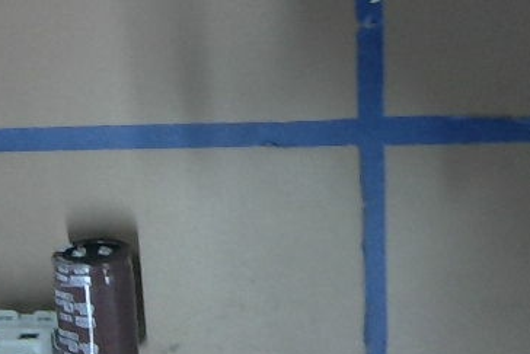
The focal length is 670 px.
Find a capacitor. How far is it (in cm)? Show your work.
Position in the image: (93, 271)
Edges: (57, 314), (135, 310)
Size in the image = sqrt((135 - 57)**2 + (314 - 310)**2) = 78 px
True size ~ 3.1 cm
Depth = focal length * true size / size in the image = 670 * 3.1 / 78 = 26.6 cm
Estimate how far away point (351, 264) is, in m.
0.274
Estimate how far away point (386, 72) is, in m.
0.258
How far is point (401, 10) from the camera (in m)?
0.253
